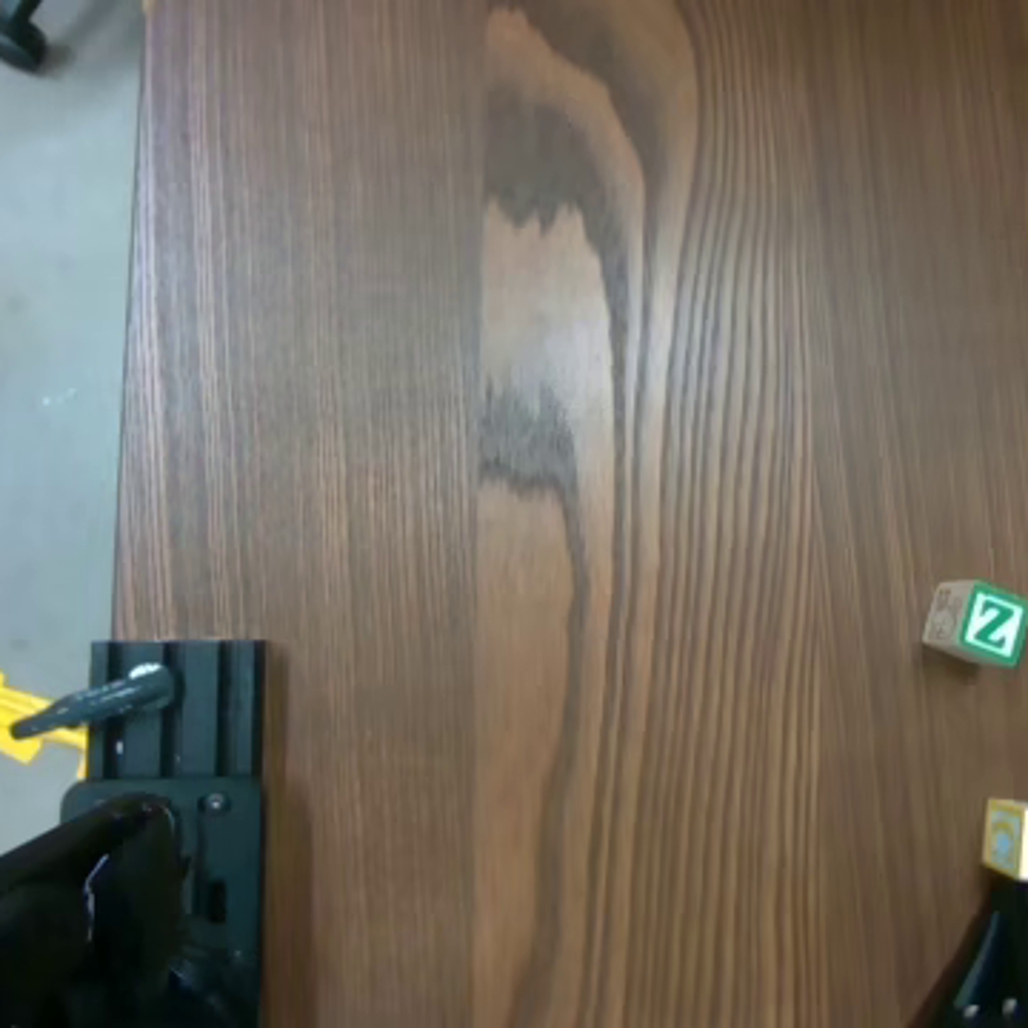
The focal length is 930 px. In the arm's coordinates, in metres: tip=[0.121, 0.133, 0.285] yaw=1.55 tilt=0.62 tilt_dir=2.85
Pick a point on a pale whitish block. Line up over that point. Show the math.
Pale whitish block: pixel (1015, 826)
Going straight down, the gripper lands at: (489, 690)
Error right in the picture ~ 0.229 m
Error up in the picture ~ -0.058 m
Picture right, in the arm's axes = (cos(yaw), sin(yaw)) = (cos(1.55), sin(1.55)) = (0.021, 1.000)
Picture up, in the arm's axes = (-sin(yaw), cos(yaw)) = (-1.000, 0.021)
Move = error right * picture right + error up * picture up = 0.229 * (0.021, 1.000) + (-0.058) * (-1.000, 0.021) = (0.063, 0.228) m
Target = tip + move = (0.121, 0.133) + (0.063, 0.228) = (0.184, 0.361) m
Distance to move = sqrt(0.063**2 + 0.228**2) = 0.237 m
Lined up before moving (within 0.02 m)? 0.237 >= 0.02, so no
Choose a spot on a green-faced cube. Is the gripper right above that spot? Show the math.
Green-faced cube: pixel (978, 623)
Going straight down, the gripper lands at: (489, 690)
Error right in the picture ~ 0.205 m
Error up in the picture ~ 0.030 m
Picture right, in the arm's axes = (cos(yaw), sin(yaw)) = (cos(1.55), sin(1.55)) = (0.021, 1.000)
Picture up, in the arm's axes = (-sin(yaw), cos(yaw)) = (-1.000, 0.021)
Move = error right * picture right + error up * picture up = 0.205 * (0.021, 1.000) + 0.030 * (-1.000, 0.021) = (-0.026, 0.206) m
Target = tip + move = (0.121, 0.133) + (-0.026, 0.206) = (0.095, 0.339) m
Distance to move = sqrt((-0.026)**2 + 0.206**2) = 0.208 m
Lined up (within 0.02 m)? 0.208 >= 0.02, so no
